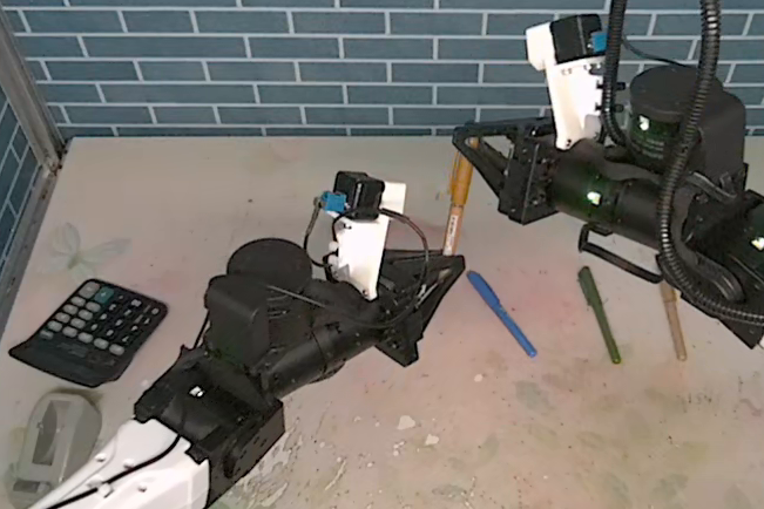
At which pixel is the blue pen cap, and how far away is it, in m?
(481, 286), 1.078 m
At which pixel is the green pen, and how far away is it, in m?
(609, 333), 1.035 m
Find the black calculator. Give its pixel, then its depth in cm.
(93, 337), 100.6 cm
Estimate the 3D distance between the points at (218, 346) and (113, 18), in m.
0.678
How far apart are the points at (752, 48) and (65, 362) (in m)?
0.938
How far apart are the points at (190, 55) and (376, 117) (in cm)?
26.6
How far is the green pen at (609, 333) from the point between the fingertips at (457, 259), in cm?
37.1
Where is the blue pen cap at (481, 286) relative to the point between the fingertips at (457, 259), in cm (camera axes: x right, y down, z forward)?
4.1, 4.9, 34.5
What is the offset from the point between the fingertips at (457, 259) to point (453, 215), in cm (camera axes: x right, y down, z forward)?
-0.4, -3.8, -2.4
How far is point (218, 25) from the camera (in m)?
1.115
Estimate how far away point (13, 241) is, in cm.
118.9
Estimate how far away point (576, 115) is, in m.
0.621
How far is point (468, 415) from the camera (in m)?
0.970
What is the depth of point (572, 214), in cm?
62.1
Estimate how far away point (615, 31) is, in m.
0.577
